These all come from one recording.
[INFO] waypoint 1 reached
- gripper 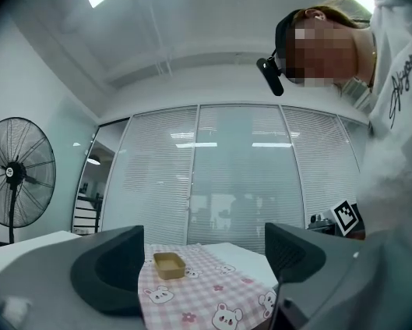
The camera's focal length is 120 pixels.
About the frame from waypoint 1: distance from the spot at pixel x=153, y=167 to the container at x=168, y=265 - 3.4 ft
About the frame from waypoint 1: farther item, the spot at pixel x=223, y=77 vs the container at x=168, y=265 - The spot at pixel x=223, y=77
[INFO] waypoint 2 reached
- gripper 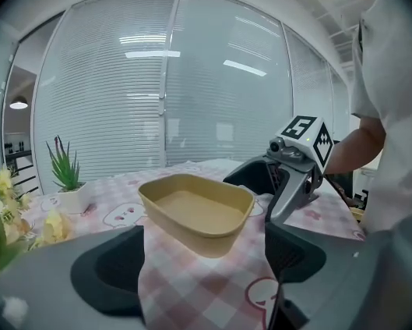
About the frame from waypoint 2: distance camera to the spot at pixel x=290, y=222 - 0.5 ft
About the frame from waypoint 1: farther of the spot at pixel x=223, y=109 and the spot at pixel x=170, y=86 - The spot at pixel x=170, y=86
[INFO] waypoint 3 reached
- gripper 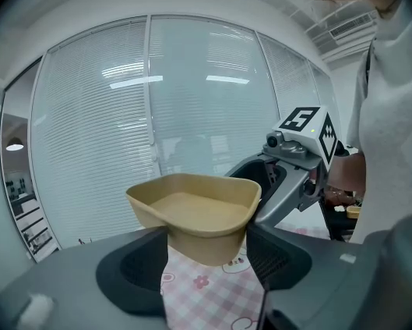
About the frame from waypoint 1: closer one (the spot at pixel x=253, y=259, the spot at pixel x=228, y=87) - The spot at pixel x=253, y=259
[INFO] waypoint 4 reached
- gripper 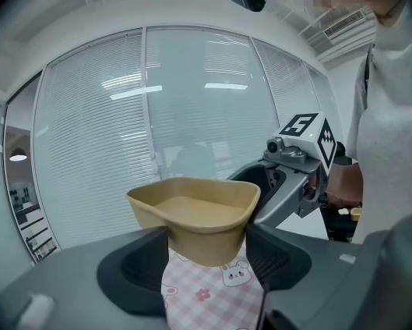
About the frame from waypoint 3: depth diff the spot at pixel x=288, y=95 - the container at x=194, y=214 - 2.9 ft
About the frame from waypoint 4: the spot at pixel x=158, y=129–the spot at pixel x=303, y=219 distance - 2.9 ft
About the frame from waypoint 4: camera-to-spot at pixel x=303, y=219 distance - 1.2 ft
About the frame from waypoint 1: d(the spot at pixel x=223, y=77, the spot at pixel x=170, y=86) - 3.0 ft
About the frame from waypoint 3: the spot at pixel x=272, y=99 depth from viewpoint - 3.0 ft
